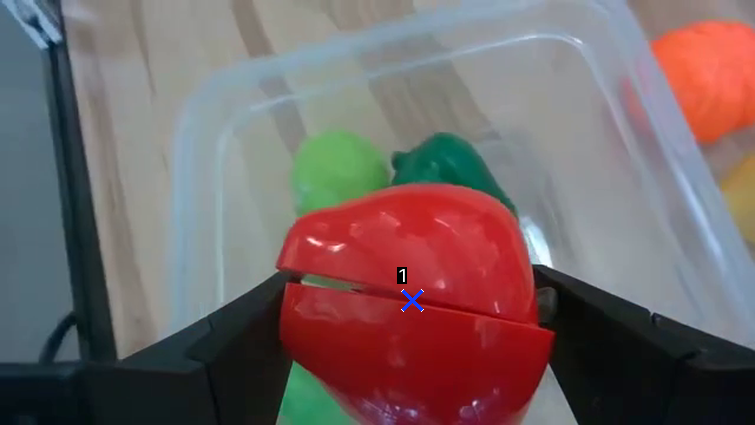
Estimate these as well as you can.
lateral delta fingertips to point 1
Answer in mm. left 4
